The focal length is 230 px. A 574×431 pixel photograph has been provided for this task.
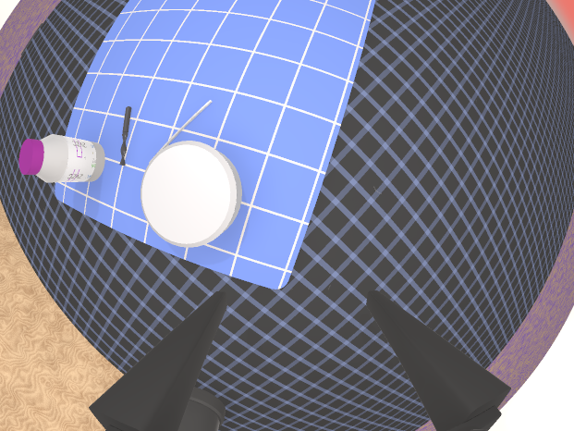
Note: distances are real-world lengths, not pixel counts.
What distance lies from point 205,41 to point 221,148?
0.122 m

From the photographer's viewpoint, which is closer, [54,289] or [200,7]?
[200,7]

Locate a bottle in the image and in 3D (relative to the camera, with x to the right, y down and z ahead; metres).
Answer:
(62, 159), at (-0.193, -0.048, 0.125)

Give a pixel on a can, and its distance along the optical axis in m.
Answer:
(190, 193), 0.162 m

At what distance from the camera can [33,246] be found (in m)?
0.194

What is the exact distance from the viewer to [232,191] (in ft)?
0.540

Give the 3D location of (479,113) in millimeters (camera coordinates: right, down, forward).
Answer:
(247, -130, 199)

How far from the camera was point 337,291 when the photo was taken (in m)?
0.216

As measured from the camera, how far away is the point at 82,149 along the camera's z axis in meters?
0.150

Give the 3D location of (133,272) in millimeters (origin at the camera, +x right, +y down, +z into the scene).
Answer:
(-167, 62, 205)

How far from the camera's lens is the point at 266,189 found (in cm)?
19.9

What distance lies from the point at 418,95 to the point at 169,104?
0.256 metres

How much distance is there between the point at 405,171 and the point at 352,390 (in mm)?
285

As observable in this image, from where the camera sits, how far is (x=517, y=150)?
207 millimetres

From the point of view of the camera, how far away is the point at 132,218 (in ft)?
0.644

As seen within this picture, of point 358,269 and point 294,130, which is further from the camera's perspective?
point 358,269

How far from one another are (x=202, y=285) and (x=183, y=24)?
28.4 centimetres

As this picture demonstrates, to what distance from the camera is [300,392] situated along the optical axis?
0.234m
